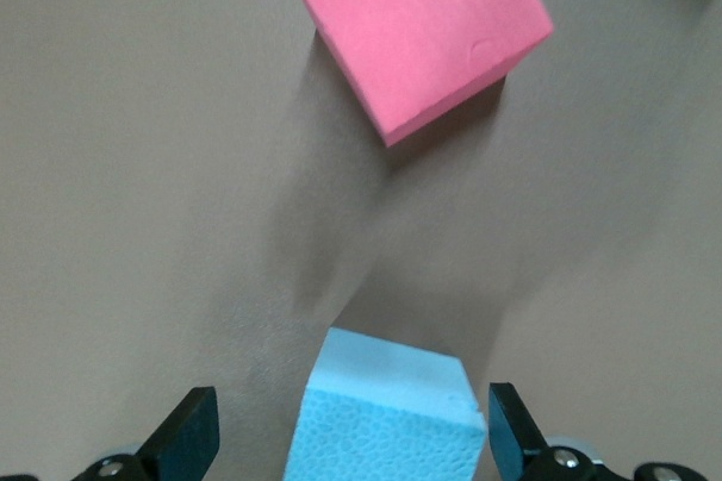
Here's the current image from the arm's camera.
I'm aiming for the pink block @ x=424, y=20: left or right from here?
right
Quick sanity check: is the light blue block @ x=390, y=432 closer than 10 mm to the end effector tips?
no
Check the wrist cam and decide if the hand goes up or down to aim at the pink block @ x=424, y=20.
up
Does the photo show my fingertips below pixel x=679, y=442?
no
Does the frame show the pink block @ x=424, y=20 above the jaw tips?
yes
